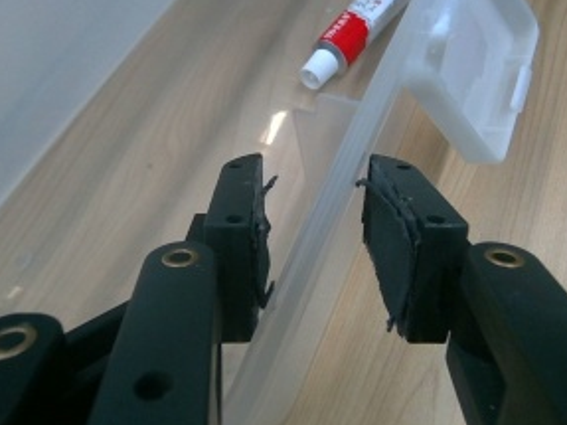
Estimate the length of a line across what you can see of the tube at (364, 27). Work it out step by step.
Actual size ≈ 2.1 cm
Edge pixels: (346, 10), (375, 37)
Apparent size = √((375 − 346)² + (37 − 10)²) = 40 px
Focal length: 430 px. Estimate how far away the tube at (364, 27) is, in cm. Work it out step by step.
Depth = focal length × actual size ÷ apparent size = 430 × 2.1 ÷ 40 = 22.6 cm
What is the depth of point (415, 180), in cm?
9.3
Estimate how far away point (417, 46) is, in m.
0.108
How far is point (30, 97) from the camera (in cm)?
26.1
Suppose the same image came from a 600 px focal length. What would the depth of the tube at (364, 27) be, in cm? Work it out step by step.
Depth = focal length × actual size ÷ apparent size = 600 × 2.1 ÷ 40 = 31.5 cm
